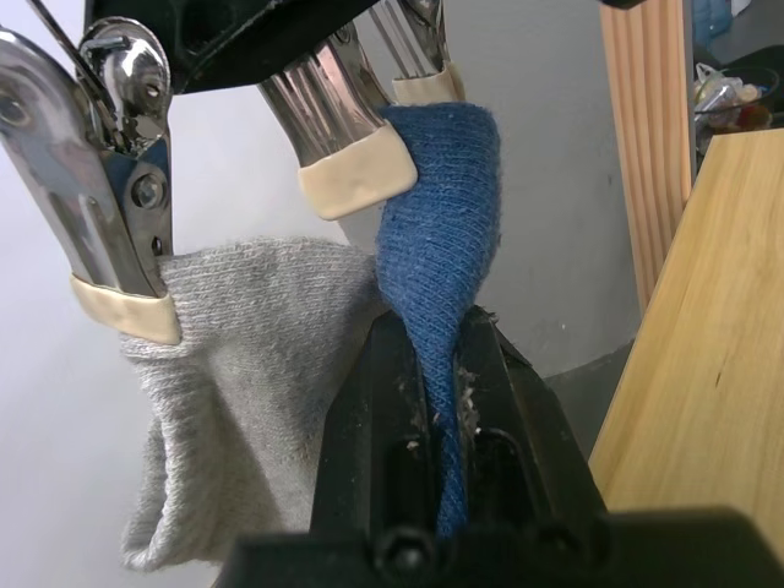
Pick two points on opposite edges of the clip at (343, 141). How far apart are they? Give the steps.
Real size ≈ 2.4 cm
Edge pixels: (307, 55), (370, 204)
Size in the image = √((370 − 307)² + (204 − 55)²) = 162 px
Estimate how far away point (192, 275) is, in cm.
7.7
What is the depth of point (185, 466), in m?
0.08
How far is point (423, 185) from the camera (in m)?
0.08
